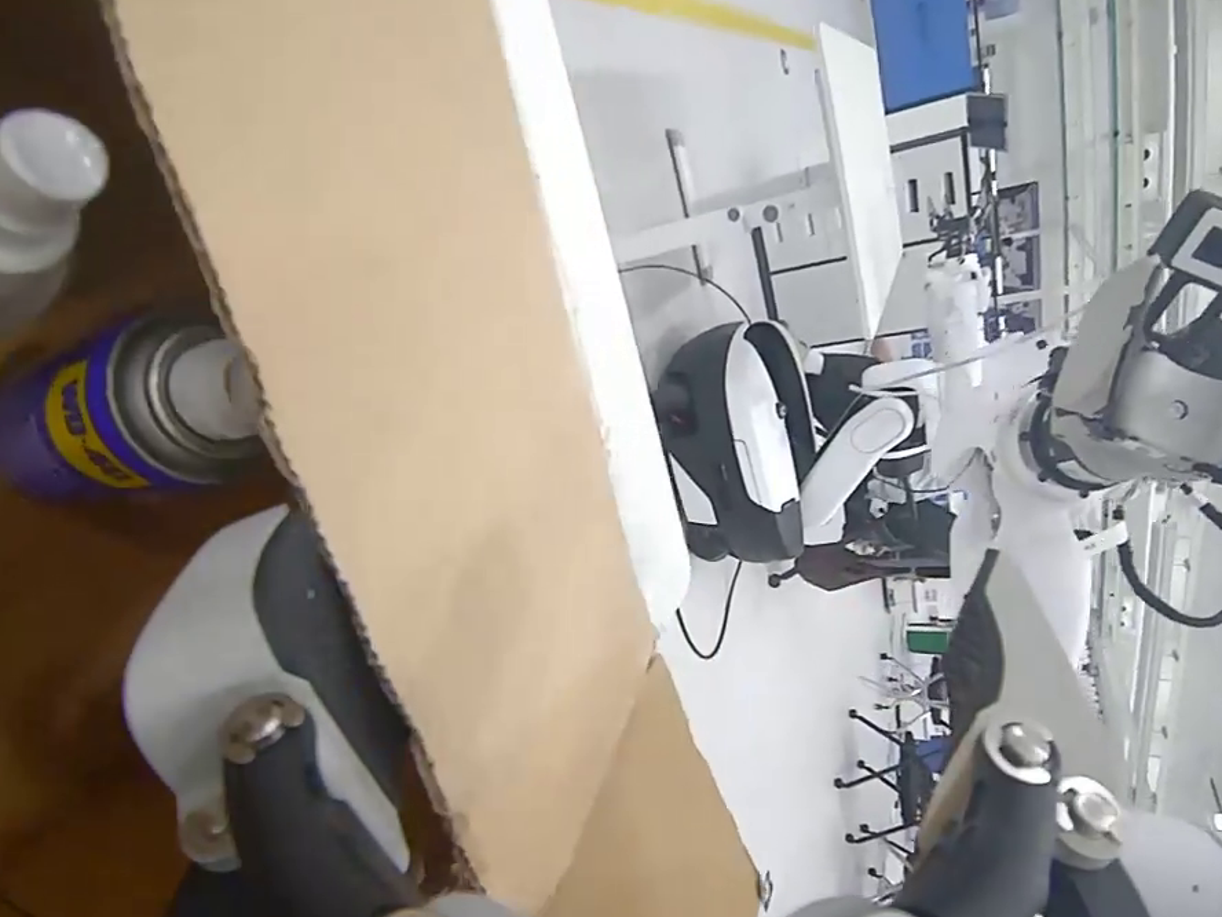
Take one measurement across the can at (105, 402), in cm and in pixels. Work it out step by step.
True size: about 3.9 cm
Edges: (83, 341), (137, 492)
Size in pixels = sqrt((137 - 83)^2 + (492 - 341)^2) = 160 px
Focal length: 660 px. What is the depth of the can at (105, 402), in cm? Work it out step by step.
Depth = focal length * true size / size in pixels = 660 * 3.9 / 160 = 16.1 cm
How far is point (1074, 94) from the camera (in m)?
6.245
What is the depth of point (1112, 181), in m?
6.525
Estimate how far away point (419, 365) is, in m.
0.132
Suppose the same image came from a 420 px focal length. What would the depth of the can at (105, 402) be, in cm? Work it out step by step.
Depth = focal length * true size / size in pixels = 420 * 3.9 / 160 = 10.2 cm
